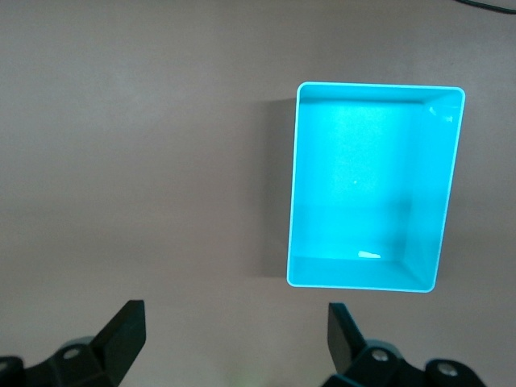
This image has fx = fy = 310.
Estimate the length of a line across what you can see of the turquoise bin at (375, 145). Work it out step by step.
Actual span ≈ 25.3 cm
Opposite edges: (292, 181), (449, 190)
Apparent span = √((449 - 292)² + (190 - 181)²) = 157 px
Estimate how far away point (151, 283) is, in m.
0.63
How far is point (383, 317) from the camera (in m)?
0.63
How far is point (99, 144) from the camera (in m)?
0.58
